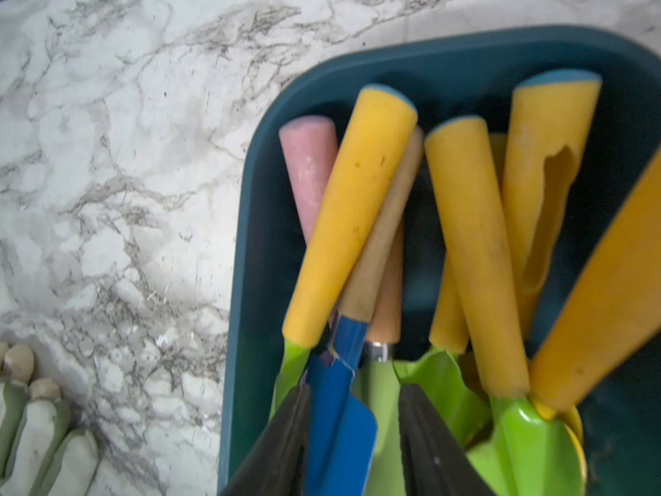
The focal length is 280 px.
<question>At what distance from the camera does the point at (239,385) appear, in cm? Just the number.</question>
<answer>12.5</answer>
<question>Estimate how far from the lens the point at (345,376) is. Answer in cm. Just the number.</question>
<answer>13.5</answer>
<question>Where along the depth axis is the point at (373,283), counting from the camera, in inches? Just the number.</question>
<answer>5.1</answer>
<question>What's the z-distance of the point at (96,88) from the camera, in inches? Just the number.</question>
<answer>10.6</answer>
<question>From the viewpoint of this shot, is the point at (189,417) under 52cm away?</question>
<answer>yes</answer>
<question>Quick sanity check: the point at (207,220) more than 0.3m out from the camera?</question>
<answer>no</answer>
